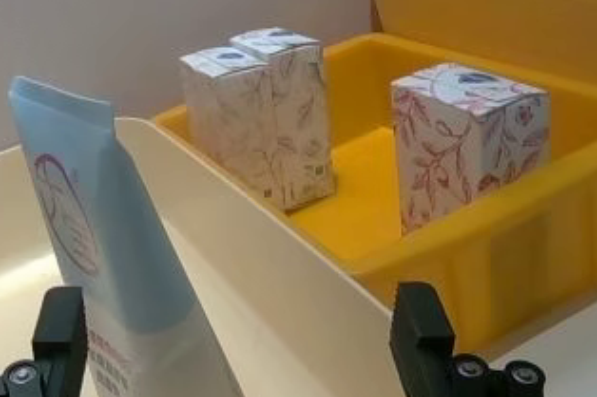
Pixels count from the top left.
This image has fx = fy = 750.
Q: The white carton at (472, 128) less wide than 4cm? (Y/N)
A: N
